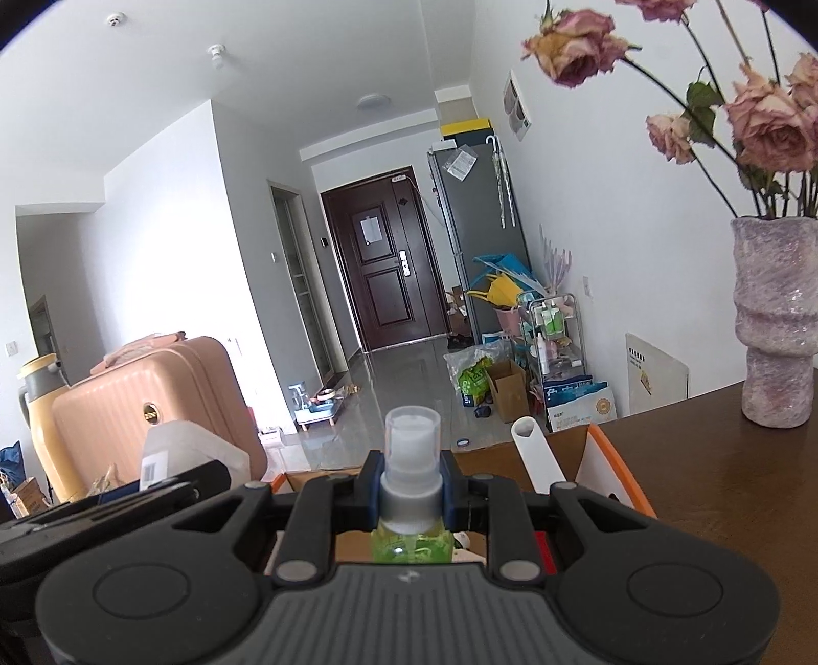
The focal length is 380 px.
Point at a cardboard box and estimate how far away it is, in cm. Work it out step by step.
Position in the image: (509, 389)
Edge pixels: (491, 394), (525, 388)
Apparent size = sqrt((525 - 491)^2 + (394 - 388)^2) = 35 px
Real size: about 19.2 cm
Depth = focal length * real size / apparent size = 380 * 19.2 / 35 = 208.5 cm
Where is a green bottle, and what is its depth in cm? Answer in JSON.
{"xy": [410, 534], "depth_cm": 10.4}
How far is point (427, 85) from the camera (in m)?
2.875
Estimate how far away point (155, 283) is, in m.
2.470
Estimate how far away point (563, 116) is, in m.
1.169
